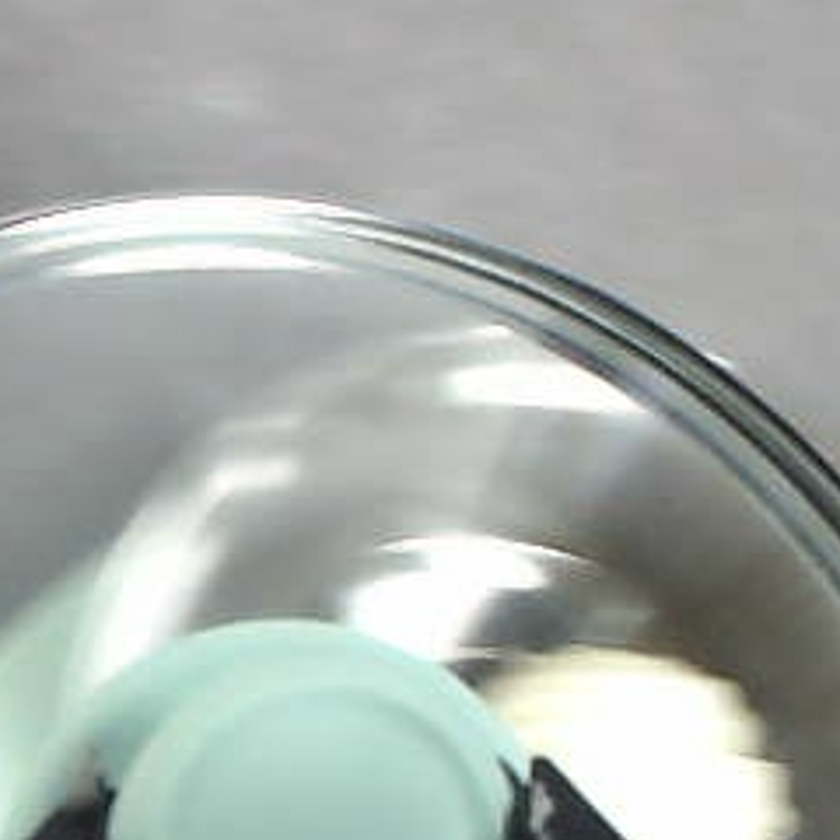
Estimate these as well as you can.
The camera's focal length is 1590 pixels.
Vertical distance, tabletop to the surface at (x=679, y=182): 0.000 metres
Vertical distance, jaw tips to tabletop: 0.267 metres
